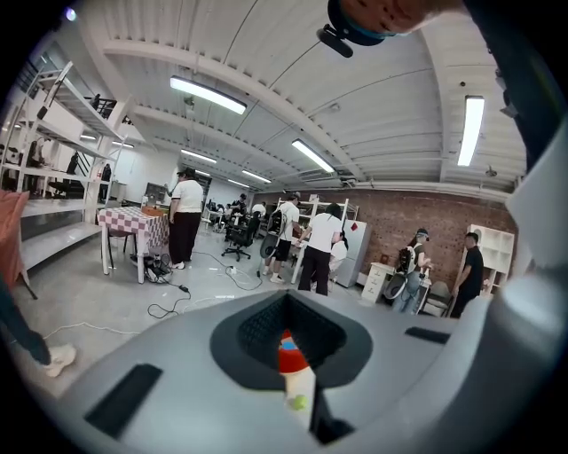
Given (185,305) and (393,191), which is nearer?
(185,305)

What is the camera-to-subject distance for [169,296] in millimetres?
1031

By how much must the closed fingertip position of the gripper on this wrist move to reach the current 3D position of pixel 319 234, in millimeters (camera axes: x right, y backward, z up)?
(423, -1536, -55)

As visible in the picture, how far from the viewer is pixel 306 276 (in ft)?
5.416

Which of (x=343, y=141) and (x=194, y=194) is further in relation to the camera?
(x=343, y=141)

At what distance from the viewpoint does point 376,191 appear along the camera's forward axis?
9.457 feet

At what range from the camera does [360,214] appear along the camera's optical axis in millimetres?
3140

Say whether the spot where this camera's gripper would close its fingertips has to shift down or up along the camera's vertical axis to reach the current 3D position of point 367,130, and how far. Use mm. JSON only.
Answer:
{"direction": "up", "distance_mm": 1577}

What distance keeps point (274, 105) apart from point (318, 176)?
8.748 feet

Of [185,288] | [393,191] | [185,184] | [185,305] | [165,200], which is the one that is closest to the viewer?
[185,305]

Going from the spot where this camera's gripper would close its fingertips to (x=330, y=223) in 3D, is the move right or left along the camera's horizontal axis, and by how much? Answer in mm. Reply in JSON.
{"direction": "right", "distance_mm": 559}

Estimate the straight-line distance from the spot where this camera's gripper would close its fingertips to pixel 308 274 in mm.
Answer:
1673

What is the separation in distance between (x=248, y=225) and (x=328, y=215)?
1.675 meters

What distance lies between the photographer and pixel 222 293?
144.1 centimetres

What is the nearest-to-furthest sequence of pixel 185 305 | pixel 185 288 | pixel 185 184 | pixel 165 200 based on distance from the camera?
pixel 185 305 < pixel 185 288 < pixel 185 184 < pixel 165 200

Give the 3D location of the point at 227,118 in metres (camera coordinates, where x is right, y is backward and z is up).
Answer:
(-1.132, -2.095, 2.136)

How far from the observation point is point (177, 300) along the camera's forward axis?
3.394ft

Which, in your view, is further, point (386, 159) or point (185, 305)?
point (386, 159)

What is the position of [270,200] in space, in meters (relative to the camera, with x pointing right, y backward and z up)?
(-0.598, -5.370, 1.032)

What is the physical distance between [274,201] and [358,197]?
124.66 inches

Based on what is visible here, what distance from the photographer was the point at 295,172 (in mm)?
4093

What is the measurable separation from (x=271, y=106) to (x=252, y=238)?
7.962 ft

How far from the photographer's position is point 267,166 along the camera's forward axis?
4219 mm

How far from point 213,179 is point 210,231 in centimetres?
203.3

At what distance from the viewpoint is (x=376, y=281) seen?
83.33 inches

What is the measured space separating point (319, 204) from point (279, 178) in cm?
211.9

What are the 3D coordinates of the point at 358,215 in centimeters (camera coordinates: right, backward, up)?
(191.0, -317.4, 28.3)
